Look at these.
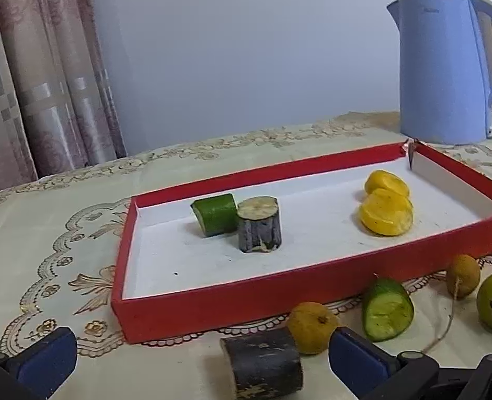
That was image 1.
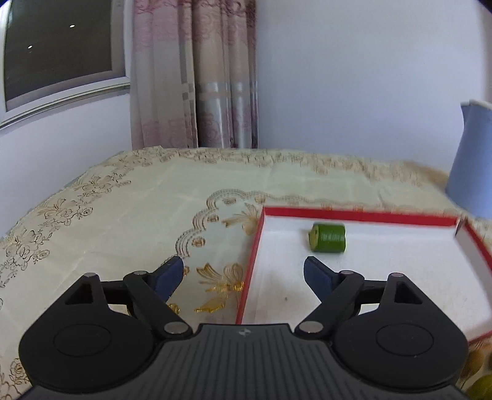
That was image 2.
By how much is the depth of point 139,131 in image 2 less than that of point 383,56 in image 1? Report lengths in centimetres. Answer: 37.4 centimeters
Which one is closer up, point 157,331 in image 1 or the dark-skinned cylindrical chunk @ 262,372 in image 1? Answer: The dark-skinned cylindrical chunk @ 262,372 in image 1
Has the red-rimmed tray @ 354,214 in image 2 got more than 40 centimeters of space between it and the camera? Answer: No
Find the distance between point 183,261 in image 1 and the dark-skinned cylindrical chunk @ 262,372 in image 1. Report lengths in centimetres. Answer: 16.0 centimeters
